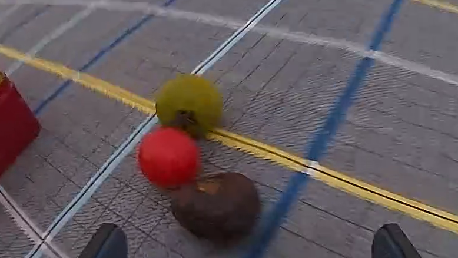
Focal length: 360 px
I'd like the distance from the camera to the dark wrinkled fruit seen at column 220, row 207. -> approx. 0.142 m
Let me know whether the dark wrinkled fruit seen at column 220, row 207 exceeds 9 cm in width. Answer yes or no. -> no
